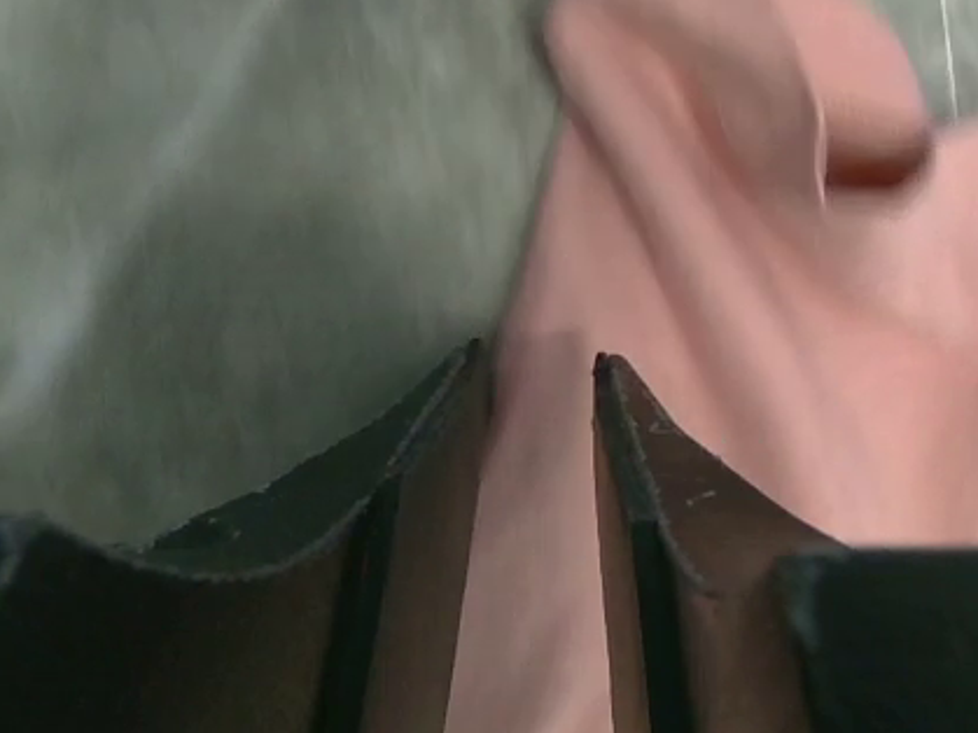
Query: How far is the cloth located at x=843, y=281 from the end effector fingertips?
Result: Roughly 7.3 centimeters.
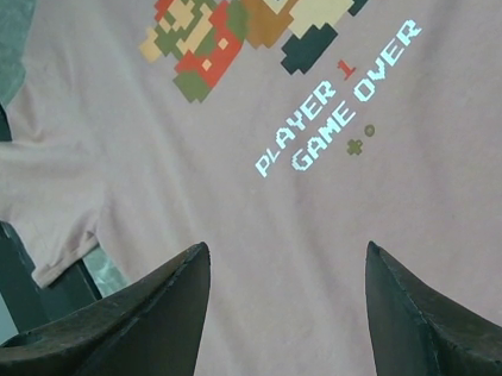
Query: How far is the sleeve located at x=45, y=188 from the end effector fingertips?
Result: Roughly 39.3 centimeters.
